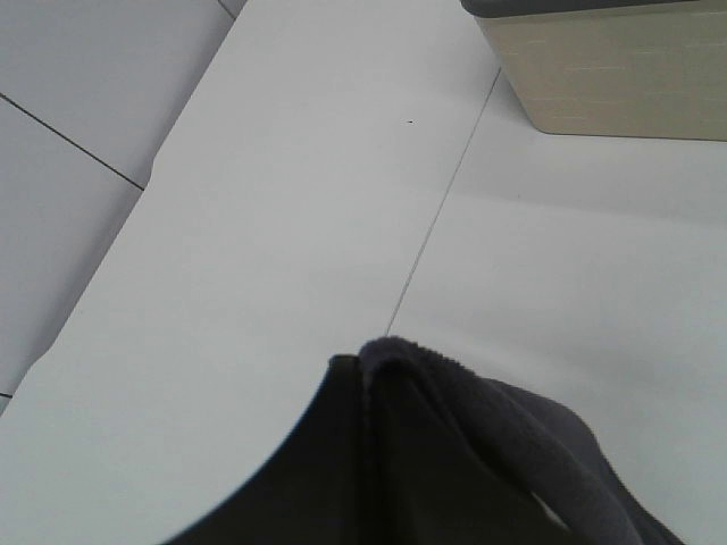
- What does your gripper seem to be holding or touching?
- A dark grey cloth
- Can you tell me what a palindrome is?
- A palindrome is a word or phrase that reads the same forwards and backwards, such as 'level'.
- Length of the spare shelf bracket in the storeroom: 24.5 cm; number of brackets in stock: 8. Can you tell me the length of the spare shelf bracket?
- 24.5 cm
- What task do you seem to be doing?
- Handling or moving a cloth
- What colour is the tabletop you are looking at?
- White or very light grey
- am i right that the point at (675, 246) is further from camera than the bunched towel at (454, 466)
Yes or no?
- yes
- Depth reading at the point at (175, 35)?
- 102.4 cm
